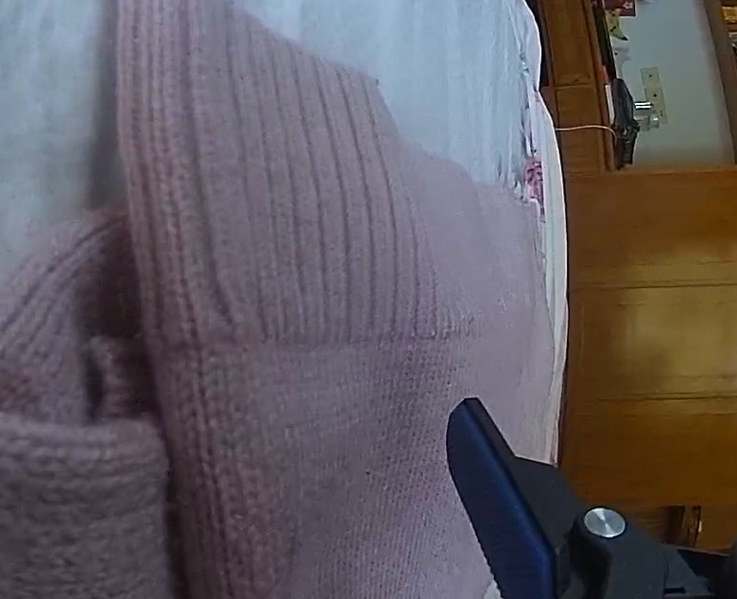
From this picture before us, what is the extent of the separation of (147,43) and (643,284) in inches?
78.78

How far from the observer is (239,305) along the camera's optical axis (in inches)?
3.66

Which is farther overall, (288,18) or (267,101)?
(288,18)

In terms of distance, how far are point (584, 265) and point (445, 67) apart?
1.781 metres

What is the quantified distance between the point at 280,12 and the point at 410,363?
103mm

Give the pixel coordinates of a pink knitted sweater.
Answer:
(300, 369)

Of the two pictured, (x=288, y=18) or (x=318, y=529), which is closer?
(x=318, y=529)

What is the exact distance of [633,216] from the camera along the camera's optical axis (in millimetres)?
1849

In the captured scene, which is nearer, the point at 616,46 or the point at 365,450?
the point at 365,450

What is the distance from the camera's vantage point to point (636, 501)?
184.1 cm

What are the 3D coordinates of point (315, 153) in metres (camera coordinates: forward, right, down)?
(0.123, -0.011, -0.032)

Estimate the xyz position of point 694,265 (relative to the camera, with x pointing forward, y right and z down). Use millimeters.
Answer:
(1761, 1120, -94)

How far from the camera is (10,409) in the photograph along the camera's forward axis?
0.193ft

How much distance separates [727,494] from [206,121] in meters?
2.213

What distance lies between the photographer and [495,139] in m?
0.400

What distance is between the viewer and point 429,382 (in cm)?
17.6

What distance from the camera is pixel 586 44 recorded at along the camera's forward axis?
1908mm

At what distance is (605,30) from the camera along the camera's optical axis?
2118 mm
